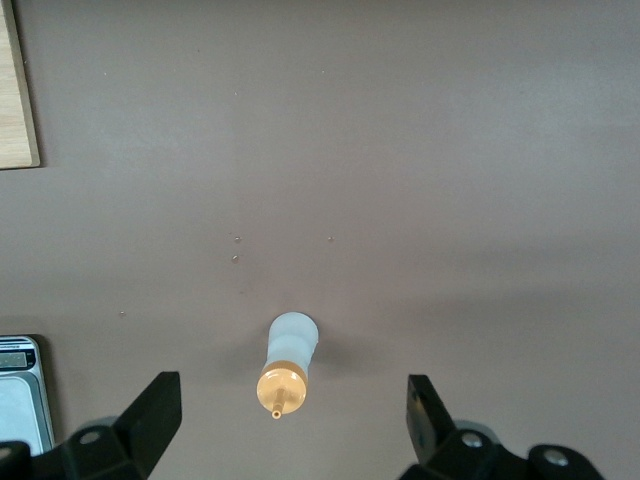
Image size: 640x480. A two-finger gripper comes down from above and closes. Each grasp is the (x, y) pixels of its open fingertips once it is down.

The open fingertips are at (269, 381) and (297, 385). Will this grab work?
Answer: No

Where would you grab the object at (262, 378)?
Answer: [[249, 376], [316, 390]]

